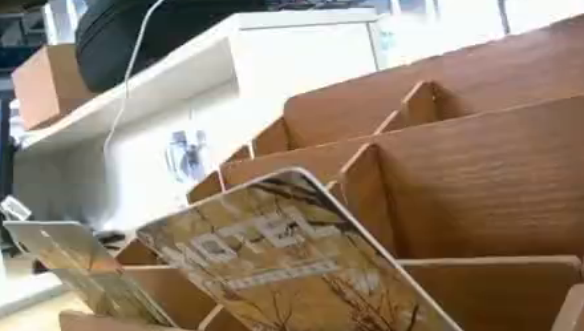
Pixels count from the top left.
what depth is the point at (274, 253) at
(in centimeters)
The camera is 11.3 cm from the point at (274, 253).

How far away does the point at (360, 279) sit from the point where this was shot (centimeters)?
10.9 cm or so.

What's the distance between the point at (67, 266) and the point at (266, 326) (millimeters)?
About 88 mm apart.

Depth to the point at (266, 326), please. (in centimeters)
Depth: 13.9 cm.

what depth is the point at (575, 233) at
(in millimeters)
192 mm or so.

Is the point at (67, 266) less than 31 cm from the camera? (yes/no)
Yes.

